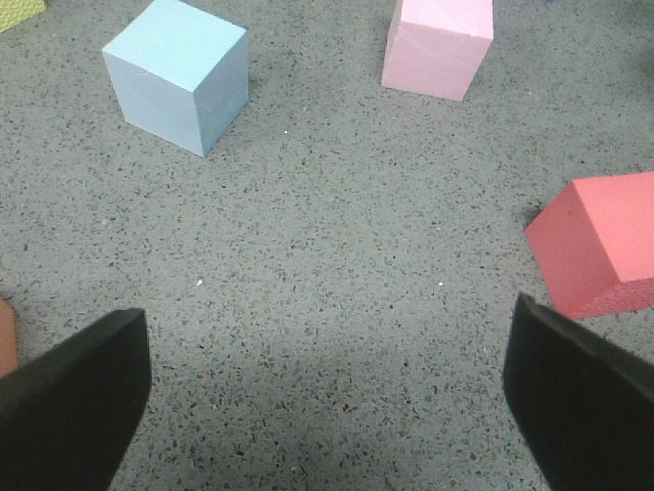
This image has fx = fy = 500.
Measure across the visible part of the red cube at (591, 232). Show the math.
True span ≈ 7.9 cm
Edge pixels: (587, 178), (599, 314)
Span in the image = √((599 − 587)² + (314 − 178)²) = 137 px
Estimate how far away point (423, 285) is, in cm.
30.1
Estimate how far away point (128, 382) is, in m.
0.088
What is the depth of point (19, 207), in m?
0.296
